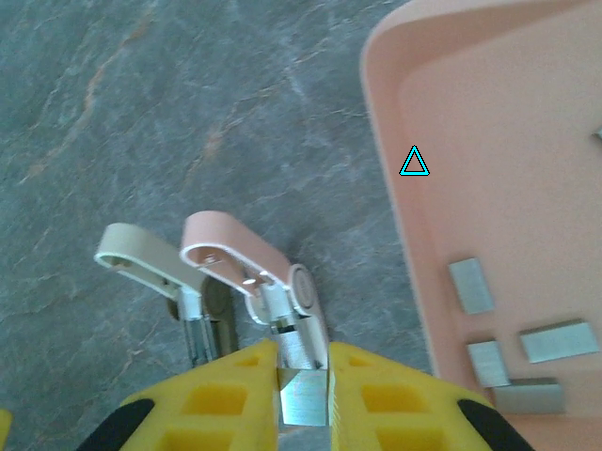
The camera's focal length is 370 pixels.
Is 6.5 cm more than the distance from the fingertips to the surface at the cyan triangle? No
